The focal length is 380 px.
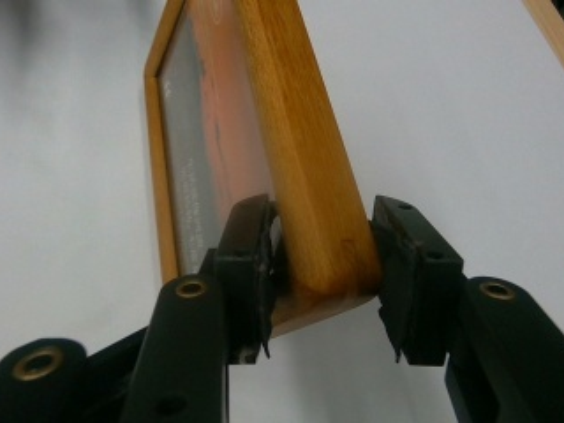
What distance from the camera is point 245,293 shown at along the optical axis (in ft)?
0.24

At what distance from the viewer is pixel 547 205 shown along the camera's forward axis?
0.25 meters

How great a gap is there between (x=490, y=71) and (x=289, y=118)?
267mm

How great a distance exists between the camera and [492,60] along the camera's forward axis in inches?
11.58

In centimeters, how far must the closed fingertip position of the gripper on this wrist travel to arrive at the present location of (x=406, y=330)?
4.2

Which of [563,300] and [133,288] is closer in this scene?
[133,288]

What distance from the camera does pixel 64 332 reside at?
0.18 meters

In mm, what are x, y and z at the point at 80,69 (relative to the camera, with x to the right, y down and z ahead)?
(-128, -90, 241)

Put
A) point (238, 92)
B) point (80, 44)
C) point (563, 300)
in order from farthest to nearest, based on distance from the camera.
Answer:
point (80, 44) → point (563, 300) → point (238, 92)

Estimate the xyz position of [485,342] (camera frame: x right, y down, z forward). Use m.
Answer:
(0.033, 0.021, 0.061)

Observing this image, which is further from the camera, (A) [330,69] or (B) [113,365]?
(A) [330,69]

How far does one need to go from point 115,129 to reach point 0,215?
0.07 meters

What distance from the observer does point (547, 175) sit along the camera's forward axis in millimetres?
256

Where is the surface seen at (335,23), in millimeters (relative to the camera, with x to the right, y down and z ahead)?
(41, -142, 288)

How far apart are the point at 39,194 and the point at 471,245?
0.806 feet

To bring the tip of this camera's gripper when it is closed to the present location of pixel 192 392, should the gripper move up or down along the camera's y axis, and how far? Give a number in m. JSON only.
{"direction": "down", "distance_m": 0.017}

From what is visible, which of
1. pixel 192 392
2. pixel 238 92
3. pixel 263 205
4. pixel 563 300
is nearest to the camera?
pixel 192 392

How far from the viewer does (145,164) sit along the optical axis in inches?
8.69

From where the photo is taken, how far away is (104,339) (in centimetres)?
18.1

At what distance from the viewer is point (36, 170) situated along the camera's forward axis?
21.1 cm

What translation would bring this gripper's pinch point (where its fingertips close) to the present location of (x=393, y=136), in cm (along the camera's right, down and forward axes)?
(6.5, -5.6, 14.0)

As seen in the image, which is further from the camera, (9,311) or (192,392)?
(9,311)

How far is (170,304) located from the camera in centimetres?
6.7

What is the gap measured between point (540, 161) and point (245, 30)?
24.5cm

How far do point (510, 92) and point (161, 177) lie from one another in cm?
25.7

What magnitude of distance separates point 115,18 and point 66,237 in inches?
6.26

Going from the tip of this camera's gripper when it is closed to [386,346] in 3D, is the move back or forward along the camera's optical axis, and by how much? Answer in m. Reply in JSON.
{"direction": "forward", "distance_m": 0.085}
